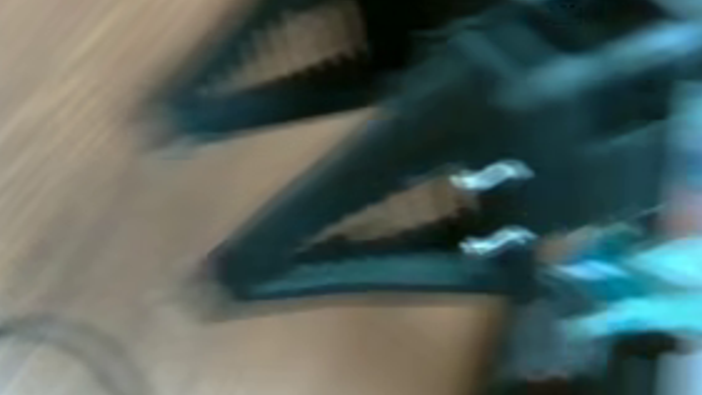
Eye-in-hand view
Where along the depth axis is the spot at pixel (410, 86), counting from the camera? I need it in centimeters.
Roughly 16.6cm

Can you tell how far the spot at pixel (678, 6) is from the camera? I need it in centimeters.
Roughly 18.2cm

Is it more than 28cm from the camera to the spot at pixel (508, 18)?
Nope

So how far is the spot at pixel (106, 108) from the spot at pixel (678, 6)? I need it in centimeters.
Roughly 37.4cm

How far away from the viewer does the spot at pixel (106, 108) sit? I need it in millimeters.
Roughly 486mm

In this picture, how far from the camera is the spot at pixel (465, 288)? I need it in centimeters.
Roughly 19.2cm

